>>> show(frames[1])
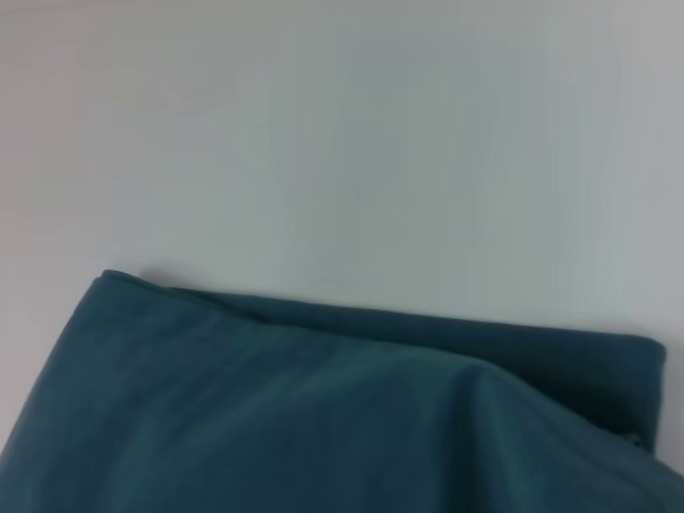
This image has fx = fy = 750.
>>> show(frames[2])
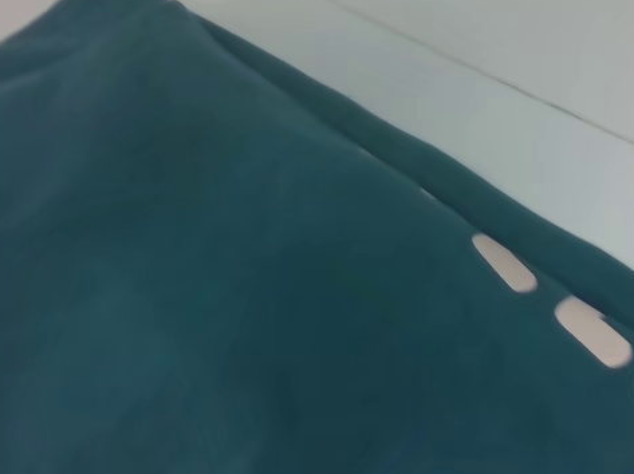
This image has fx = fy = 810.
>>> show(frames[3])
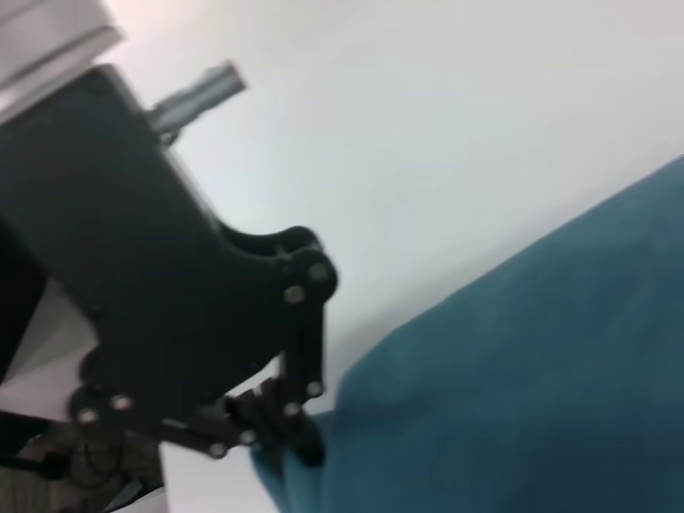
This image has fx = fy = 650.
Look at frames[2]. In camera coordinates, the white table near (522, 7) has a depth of 440 millimetres.
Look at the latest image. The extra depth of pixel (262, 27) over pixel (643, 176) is 109 millimetres.
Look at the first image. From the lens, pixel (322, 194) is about 334 millimetres away.
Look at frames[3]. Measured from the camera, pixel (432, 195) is 307 millimetres away.
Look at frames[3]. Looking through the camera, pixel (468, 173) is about 304 millimetres away.
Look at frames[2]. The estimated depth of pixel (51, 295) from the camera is 346 millimetres.
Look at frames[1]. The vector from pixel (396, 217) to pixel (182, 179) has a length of 126 millimetres.
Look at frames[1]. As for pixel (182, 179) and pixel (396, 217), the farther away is pixel (182, 179).
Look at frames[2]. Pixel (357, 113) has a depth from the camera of 399 millimetres.
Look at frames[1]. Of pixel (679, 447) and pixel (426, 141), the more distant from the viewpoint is pixel (426, 141).
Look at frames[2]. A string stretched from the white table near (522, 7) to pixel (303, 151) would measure 157 millimetres.
